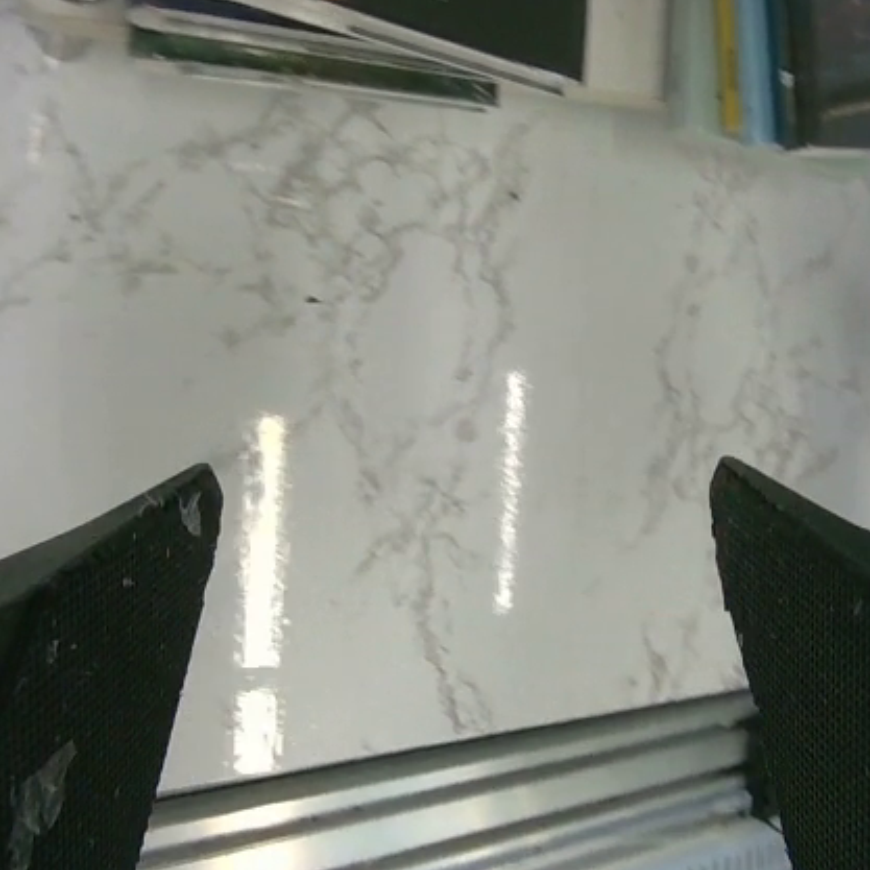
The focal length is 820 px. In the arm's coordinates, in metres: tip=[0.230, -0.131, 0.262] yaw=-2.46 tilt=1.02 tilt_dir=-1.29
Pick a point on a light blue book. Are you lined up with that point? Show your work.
Light blue book: pixel (754, 67)
Going straight down, the gripper lands at: (166, 432)
Error right in the image ≈ 0.242 m
Error up in the image ≈ 0.172 m
Image right, in the arm's axes = (cos(yaw), sin(yaw)) = (cos(-2.46), sin(-2.46)) = (-0.777, -0.630)
Image up, in the arm's axes = (-sin(yaw), cos(yaw)) = (0.630, -0.777)
Move = error right × image right + error up × image up = 0.242 × (-0.777, -0.630) + 0.172 × (0.630, -0.777) = (-0.080, -0.286) m
Target = tip + move = (0.230, -0.131) + (-0.080, -0.286) = (0.150, -0.417) m
Length of the move = √((-0.080)² + (-0.286)²) = 0.297 m
Lined up (within 0.02 m)? 0.297 ≥ 0.02, so no
